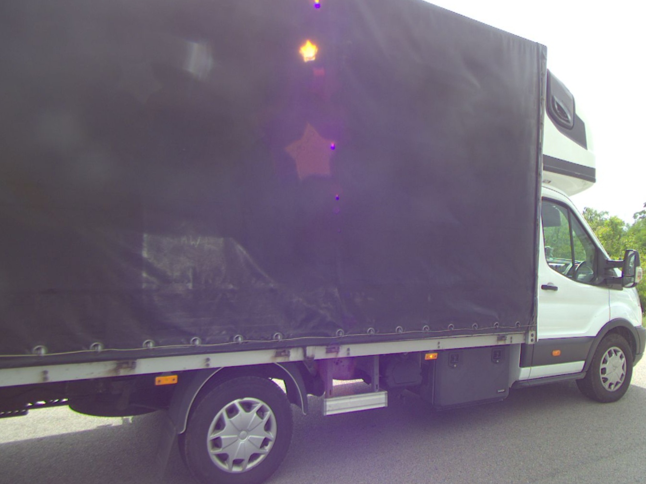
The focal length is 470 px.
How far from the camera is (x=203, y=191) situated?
2.62 meters

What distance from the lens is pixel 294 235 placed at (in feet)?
9.52

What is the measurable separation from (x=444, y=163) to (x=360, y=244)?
91 centimetres

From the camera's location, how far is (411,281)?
130 inches

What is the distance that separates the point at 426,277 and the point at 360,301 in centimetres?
64

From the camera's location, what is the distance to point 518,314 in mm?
4074

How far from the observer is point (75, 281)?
7.43 ft

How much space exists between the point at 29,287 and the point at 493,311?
3.19m

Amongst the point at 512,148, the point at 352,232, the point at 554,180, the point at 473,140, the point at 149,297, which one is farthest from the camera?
the point at 554,180

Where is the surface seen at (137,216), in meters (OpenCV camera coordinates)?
(-0.93, -0.12, 2.44)

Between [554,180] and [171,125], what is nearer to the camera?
[171,125]

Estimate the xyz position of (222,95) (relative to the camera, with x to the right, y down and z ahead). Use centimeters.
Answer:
(-55, -77, 263)

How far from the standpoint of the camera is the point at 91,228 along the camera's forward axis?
234 cm

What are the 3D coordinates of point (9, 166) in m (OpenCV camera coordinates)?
(-1.41, -0.33, 2.20)

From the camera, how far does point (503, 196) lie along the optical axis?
384 cm

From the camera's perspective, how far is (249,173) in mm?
2753

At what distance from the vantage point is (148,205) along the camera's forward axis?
2463 mm

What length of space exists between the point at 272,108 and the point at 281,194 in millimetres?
486

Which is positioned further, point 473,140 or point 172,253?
point 473,140

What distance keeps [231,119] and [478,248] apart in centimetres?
200

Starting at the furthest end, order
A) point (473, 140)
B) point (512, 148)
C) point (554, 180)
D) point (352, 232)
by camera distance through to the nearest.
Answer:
point (554, 180) → point (512, 148) → point (473, 140) → point (352, 232)

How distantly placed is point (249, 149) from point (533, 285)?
9.37 feet

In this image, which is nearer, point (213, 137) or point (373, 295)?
point (213, 137)
